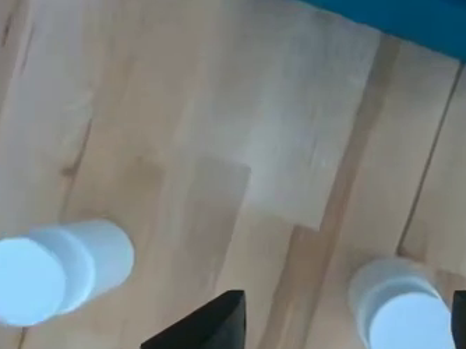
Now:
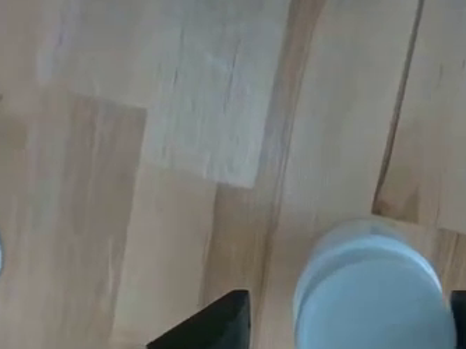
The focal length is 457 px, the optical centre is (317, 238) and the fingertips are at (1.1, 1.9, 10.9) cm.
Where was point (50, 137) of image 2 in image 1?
[180, 180]
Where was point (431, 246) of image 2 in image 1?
[434, 279]
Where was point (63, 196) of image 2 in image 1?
[184, 222]
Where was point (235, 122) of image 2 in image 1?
[311, 184]
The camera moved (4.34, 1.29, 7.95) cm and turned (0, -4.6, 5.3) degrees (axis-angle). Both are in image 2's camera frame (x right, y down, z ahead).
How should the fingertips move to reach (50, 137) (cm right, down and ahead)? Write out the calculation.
In image 1: (180, 180)
Lens distortion: small
With the camera's turn undone = (180, 180) rotated by (0, 4.6, -5.3) degrees = (214, 192)
Parallax in x = 214 − 50 = 164 px
Pixels from centre = 214 − 317 = -103 px
Depth = (focal length × move right − pixels from centre × move ahead) ÷ parallax = (457 × 4.34 − (-103) × 7.95) ÷ 164 = (1983.38 − (-818.85)) ÷ 164 = 2802.23 ÷ 164 = 17.1 cm
Right of the camera = (x − centre x) × depth ÷ focal length = (50 − 317) × 17.1 ÷ 457 = -10.0 cm
Down from the camera = (y − centre y) × depth ÷ focal length = (137 − 238) × 17.1 ÷ 457 = -3.8 cm
From the fingertips = (right, down, depth) − fingertips = (-10.0, -3.8, 17.1) − (1.1, 1.9, 10.9) = (-11.1, -5.7, 6.2) cm
Between the fingers? no
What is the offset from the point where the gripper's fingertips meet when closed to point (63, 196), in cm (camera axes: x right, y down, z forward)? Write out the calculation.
In image 1: (184, 222)
Lens distortion: small
With the camera's turn undone = (184, 222) rotated by (0, 4.6, -5.3) degrees = (222, 233)
Parallax in x = 222 − 63 = 159 px
Pixels from centre = 222 − 317 = -95 px
Depth = (focal length × move right − pixels from centre × move ahead) ÷ parallax = (457 × 4.34 − (-95) × 7.95) ÷ 159 = (1983.38 − (-755.25)) ÷ 159 = 2738.63 ÷ 159 = 17.2 cm
Right of the camera = (x − centre x) × depth ÷ focal length = (63 − 317) × 17.2 ÷ 457 = -9.6 cm
Down from the camera = (y − centre y) × depth ÷ focal length = (196 − 238) × 17.2 ÷ 457 = -1.6 cm
From the fingertips = (right, down, depth) − fingertips = (-9.6, -1.6, 17.2) − (1.1, 1.9, 10.9) = (-10.7, -3.5, 6.3) cm
Between the fingers? no
